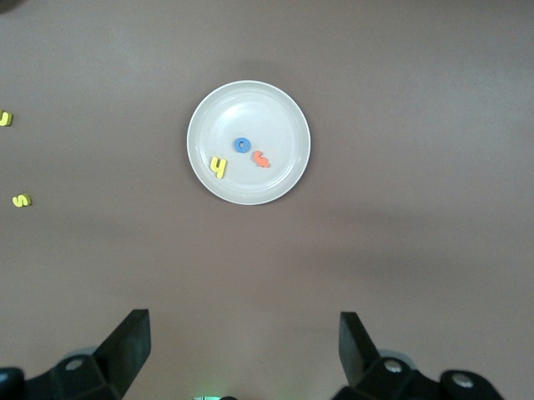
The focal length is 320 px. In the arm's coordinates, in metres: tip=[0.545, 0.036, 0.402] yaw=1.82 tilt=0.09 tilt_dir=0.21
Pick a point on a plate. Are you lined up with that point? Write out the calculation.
Plate: pixel (249, 131)
Spot straight below the gripper: (261, 187)
Error right in the picture ≈ -0.018 m
Error up in the picture ≈ 0.095 m
Picture right, in the arm's axes = (cos(yaw), sin(yaw)) = (cos(1.82), sin(1.82)) = (-0.247, 0.969)
Picture up, in the arm's axes = (-sin(yaw), cos(yaw)) = (-0.969, -0.247)
Move = error right × picture right + error up × picture up = -0.018 × (-0.247, 0.969) + 0.095 × (-0.969, -0.247) = (-0.088, -0.041) m
Target = tip + move = (0.545, 0.036) + (-0.088, -0.041) = (0.457, -0.005) m
Distance to move = √((-0.088)² + (-0.041)²) = 0.097 m
Lined up (within 0.02 m)? 0.097 ≥ 0.02, so no
